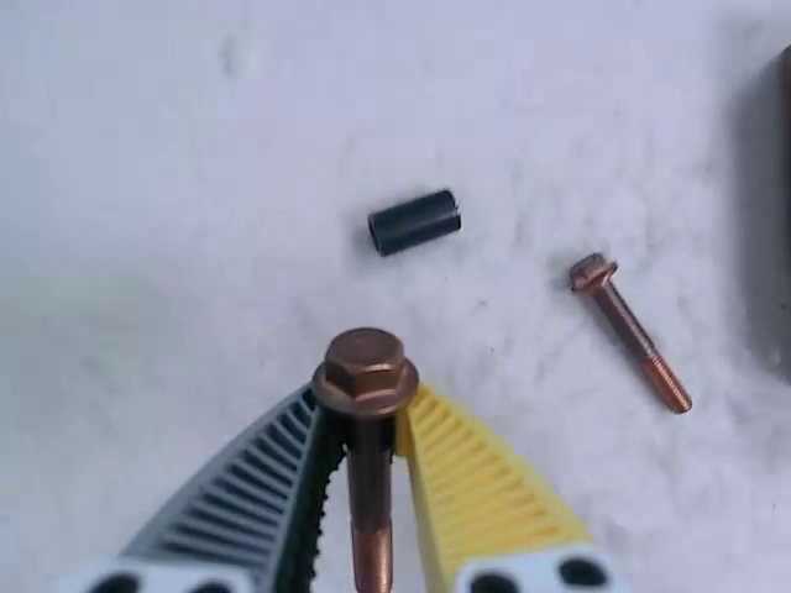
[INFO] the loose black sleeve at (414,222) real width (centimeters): 1.7
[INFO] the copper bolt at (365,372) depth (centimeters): 10.8
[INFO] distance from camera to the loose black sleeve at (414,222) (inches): 8.5
